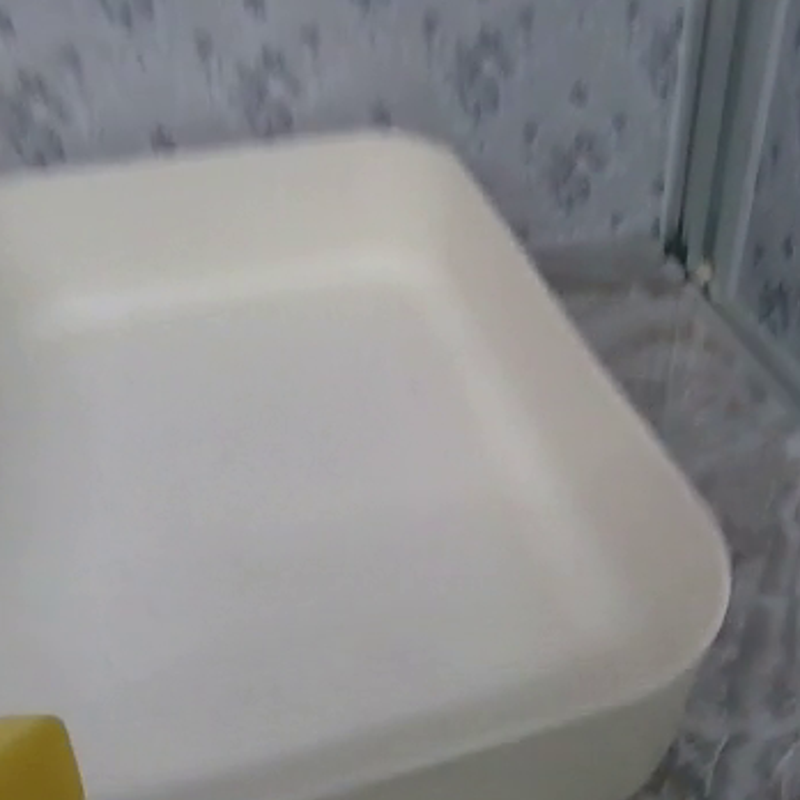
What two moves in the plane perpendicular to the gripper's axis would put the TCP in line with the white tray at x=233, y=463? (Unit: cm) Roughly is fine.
Left by 12 cm, then down by 11 cm.
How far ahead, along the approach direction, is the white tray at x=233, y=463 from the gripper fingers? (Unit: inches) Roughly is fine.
11 in.
